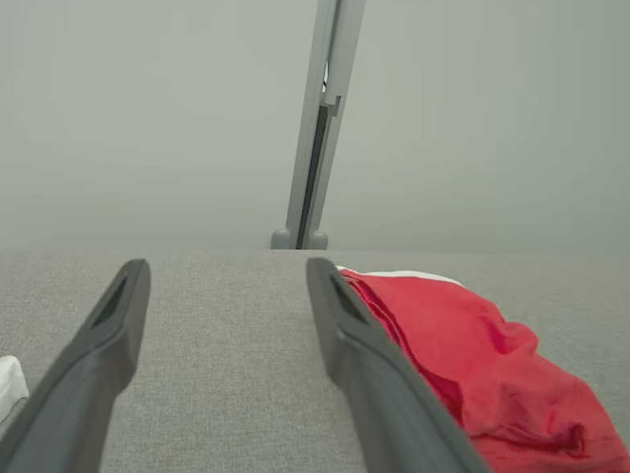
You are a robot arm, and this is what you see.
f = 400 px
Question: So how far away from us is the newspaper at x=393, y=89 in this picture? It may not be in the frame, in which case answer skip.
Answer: skip

Question: Find the folded red garment and give the pixel. It may not be in the frame, in which case answer skip.
Answer: x=496, y=386

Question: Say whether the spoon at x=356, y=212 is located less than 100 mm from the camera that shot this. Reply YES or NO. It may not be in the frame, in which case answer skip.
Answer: skip

